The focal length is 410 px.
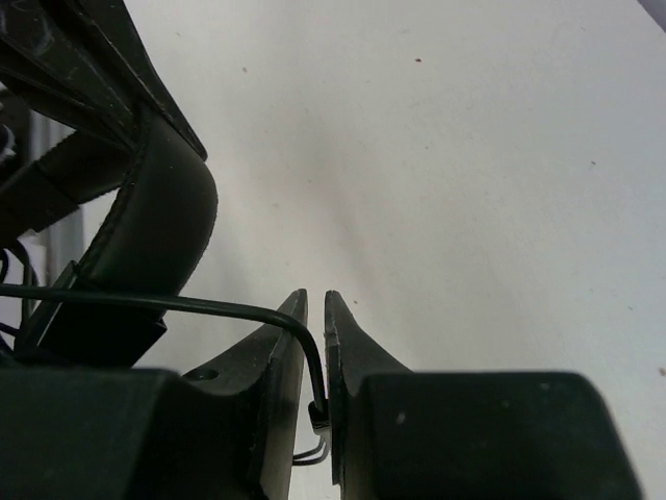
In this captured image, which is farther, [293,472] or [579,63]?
[579,63]

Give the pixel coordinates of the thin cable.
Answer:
(209,304)

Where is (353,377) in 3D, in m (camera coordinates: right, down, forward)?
(0.004, 0.022, 0.073)

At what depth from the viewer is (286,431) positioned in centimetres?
10.0

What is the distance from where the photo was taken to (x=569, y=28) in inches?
19.26

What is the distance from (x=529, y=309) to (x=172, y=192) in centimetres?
33.2

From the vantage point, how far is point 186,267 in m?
0.13

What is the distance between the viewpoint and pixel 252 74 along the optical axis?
1.650 ft

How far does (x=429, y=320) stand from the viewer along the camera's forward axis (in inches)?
14.39

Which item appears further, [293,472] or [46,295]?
[293,472]

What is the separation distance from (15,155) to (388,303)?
17.91 inches

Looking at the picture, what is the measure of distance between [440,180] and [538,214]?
0.10 m

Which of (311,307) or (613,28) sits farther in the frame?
(613,28)

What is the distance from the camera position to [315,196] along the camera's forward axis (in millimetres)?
426

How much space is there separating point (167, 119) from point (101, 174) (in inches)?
2.91

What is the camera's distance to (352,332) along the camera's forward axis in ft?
0.34

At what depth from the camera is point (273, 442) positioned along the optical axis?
0.241 feet

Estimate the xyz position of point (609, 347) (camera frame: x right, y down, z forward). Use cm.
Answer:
(23.5, 7.8, 34.4)
